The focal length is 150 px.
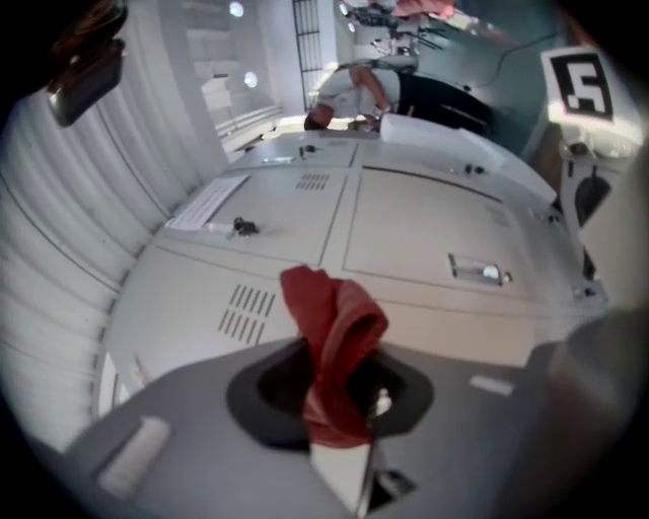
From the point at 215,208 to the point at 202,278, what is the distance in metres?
0.187

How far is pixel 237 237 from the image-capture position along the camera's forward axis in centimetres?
24.0

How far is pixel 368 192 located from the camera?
28.4 centimetres

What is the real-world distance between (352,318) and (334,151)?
51.3 centimetres

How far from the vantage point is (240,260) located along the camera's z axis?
213mm

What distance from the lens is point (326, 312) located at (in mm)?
97

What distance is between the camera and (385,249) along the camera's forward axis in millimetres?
204

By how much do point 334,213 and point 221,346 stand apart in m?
0.252

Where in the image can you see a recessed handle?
(477,271)

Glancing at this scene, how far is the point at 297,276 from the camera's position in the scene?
110mm

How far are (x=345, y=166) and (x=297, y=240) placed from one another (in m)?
0.262

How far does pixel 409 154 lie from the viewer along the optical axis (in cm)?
41.5

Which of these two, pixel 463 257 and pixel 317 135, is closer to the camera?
pixel 463 257

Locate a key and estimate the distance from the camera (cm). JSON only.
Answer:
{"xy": [241, 225], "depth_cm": 20.7}

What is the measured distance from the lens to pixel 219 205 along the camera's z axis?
303 mm

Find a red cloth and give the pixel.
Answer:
(333, 336)

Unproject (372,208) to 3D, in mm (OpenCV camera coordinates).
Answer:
(82, -90, 255)

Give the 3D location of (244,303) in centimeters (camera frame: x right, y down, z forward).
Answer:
(-10.3, 5.6, 17.5)

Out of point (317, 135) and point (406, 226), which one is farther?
point (317, 135)

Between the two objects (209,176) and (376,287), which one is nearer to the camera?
(376,287)
